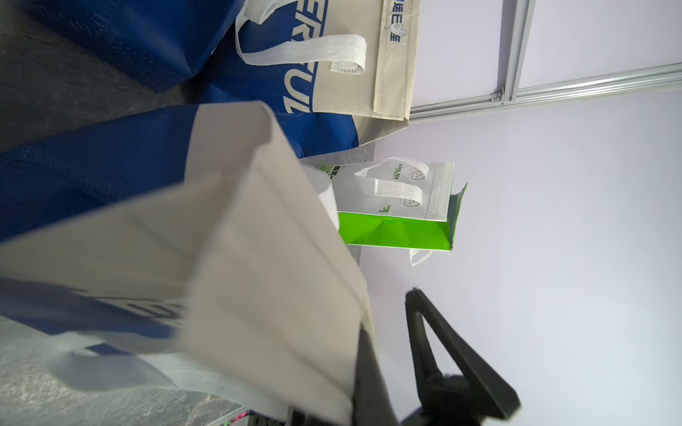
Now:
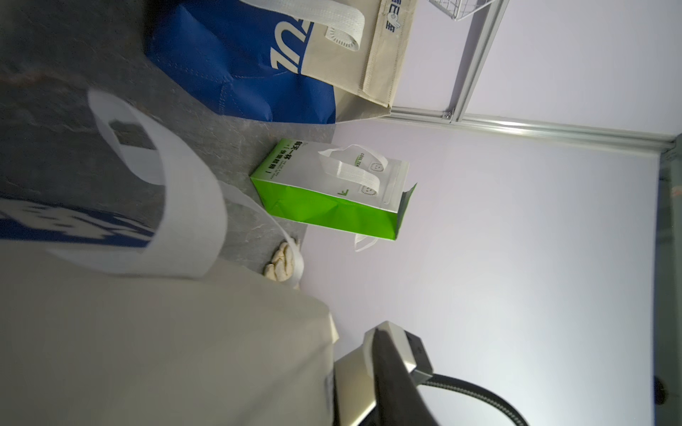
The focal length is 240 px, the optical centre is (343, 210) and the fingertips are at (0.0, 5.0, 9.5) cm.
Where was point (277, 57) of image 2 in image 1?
[290, 103]
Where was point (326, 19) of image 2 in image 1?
[326, 55]
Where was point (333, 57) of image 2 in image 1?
[340, 87]
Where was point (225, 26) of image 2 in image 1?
[244, 89]
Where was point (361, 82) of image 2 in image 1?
[371, 103]
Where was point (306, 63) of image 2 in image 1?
[316, 100]
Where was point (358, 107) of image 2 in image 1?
[377, 125]
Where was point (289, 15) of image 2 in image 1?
[294, 62]
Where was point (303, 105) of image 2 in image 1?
[327, 136]
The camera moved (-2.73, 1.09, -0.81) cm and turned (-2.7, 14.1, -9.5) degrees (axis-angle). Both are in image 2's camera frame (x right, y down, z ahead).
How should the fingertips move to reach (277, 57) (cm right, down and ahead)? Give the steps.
Same point in image 1: (290, 103)
Lens distortion: small
Corrected for the turn = (290, 103) rotated by (2.7, -14.1, 9.5) degrees = (243, 66)
Parallax in x = 243 - 277 = -34 px
Pixels from centre = 243 - 343 = -100 px
Depth = (focal length * move right - pixels from centre * move ahead) / parallax = (240 * (-2.73) - (-100) * (-0.81)) / (-34) = (-655.2 - 81) / (-34) = -736.2 / (-34) = 21.7 cm
Right of the camera ≈ -5.9 cm
Down from the camera ≈ -13.0 cm
From the fingertips = (right, down, depth) - fingertips = (-5.9, -13.0, 21.7) - (0.0, 5.0, 9.5) = (-5.9, -18.0, 12.2) cm
Between the fingers? no
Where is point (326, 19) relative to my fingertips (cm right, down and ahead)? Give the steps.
Same point in image 1: (326, 55)
Lens distortion: small
Corrected for the turn = (326, 55) rotated by (2.7, -14.1, 9.5) degrees = (292, 27)
Parallax in x = 292 - 326 = -34 px
Pixels from centre = 292 - 343 = -51 px
Depth = (focal length * move right - pixels from centre * move ahead) / parallax = (240 * (-2.73) - (-51) * (-0.81)) / (-34) = (-655.2 - 41.31) / (-34) = -696.51 / (-34) = 20.5 cm
Right of the camera ≈ -1.5 cm
Down from the camera ≈ -15.3 cm
From the fingertips = (right, down, depth) - fingertips = (-1.5, -15.3, 20.5) - (0.0, 5.0, 9.5) = (-1.5, -20.3, 11.0) cm
Between the fingers? no
